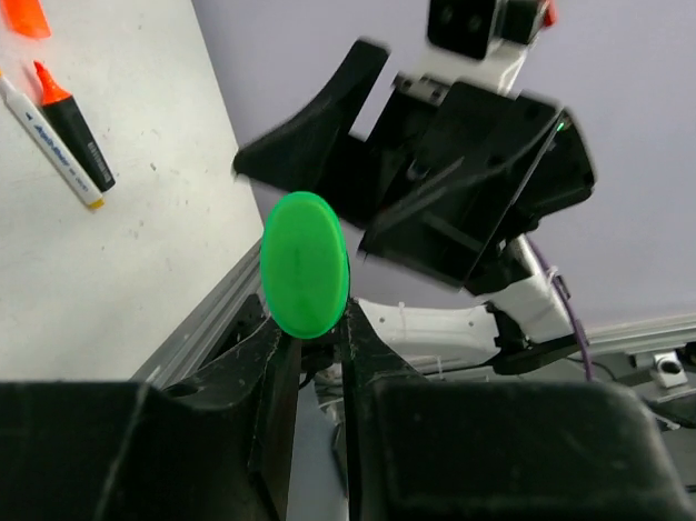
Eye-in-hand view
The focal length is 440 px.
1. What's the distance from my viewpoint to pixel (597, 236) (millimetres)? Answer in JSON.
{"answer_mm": 763}
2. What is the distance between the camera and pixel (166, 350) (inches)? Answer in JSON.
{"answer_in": 16.0}
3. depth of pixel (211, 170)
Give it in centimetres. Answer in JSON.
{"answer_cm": 58.7}
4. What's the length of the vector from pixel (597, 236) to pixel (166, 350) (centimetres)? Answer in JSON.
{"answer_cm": 71.4}
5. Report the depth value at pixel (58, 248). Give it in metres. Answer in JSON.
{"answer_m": 0.302}
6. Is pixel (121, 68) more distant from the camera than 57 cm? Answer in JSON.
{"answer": false}
